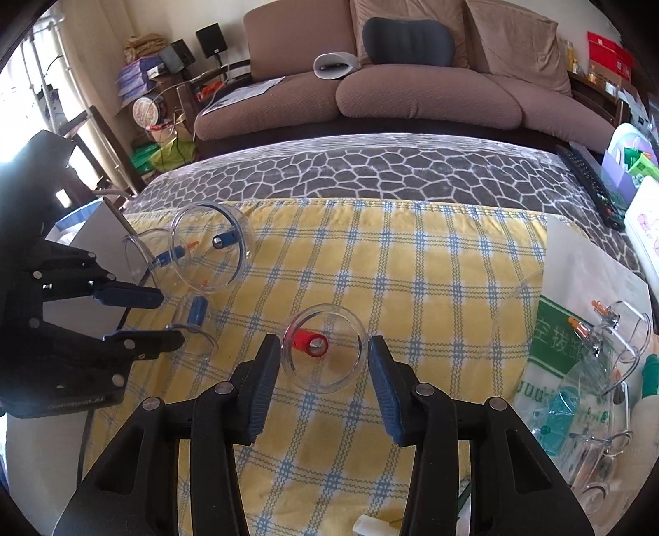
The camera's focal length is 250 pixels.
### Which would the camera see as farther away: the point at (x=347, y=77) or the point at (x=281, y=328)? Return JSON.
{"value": "point at (x=347, y=77)"}

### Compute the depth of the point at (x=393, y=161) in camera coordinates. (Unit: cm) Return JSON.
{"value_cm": 28.6}

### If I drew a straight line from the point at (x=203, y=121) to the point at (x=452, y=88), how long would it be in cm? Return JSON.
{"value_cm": 92.5}

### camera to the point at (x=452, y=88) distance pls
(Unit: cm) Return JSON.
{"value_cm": 56.1}

